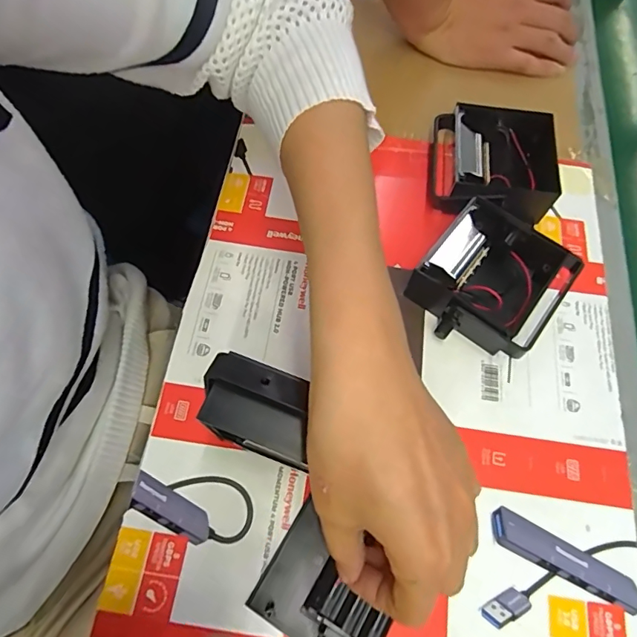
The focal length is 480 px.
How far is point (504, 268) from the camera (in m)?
0.332
